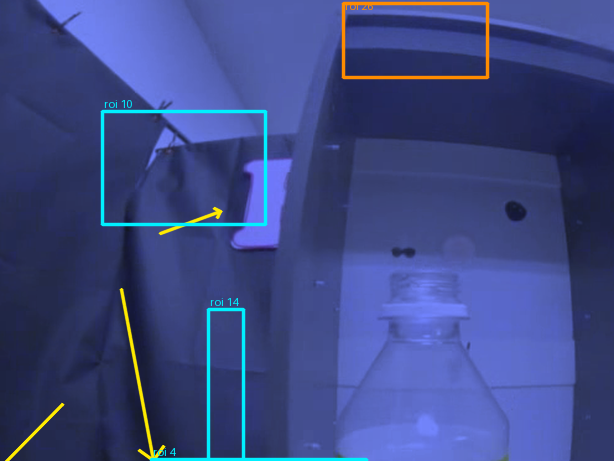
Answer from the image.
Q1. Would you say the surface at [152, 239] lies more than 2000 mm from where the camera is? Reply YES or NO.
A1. NO

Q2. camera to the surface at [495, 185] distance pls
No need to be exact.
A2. 604 mm

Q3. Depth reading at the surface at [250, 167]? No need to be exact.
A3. 1282 mm

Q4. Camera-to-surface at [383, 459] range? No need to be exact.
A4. 95 mm

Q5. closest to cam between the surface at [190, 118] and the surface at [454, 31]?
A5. the surface at [454, 31]

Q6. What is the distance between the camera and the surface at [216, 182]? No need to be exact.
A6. 1272 mm

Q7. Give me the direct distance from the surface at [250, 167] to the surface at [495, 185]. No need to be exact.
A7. 852 mm

